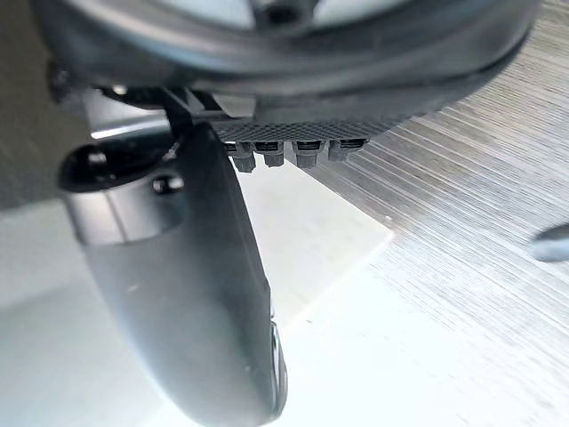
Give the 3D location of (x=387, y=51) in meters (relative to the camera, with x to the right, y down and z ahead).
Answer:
(0.017, -0.029, 0.047)

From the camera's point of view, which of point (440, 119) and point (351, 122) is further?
point (440, 119)

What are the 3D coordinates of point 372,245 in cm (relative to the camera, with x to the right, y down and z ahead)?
(18.9, 6.5, 60.3)

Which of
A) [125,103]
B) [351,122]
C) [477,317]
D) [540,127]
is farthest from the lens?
[477,317]

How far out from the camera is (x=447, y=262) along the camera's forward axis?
2.105 feet

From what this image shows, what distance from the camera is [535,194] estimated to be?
50.7 cm

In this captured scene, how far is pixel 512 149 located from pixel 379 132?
0.60 meters

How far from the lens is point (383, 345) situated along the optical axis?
2.705 feet

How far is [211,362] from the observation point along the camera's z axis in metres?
0.07

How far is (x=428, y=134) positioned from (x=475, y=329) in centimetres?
47.7

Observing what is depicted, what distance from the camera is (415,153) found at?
0.62 meters

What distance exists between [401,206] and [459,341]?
371mm

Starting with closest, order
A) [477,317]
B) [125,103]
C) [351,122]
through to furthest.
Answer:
[125,103], [351,122], [477,317]

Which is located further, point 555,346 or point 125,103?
point 555,346

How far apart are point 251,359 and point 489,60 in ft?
0.29

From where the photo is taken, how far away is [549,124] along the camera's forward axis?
46.8 cm

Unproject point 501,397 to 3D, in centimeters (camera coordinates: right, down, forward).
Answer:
(52.2, 44.5, 64.5)

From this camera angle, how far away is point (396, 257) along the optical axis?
720 millimetres

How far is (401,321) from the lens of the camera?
76.4cm

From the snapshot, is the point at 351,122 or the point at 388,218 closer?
the point at 351,122

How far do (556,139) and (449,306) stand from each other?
0.42 meters

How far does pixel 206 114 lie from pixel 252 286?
0.147 feet

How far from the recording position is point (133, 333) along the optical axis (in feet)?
0.19
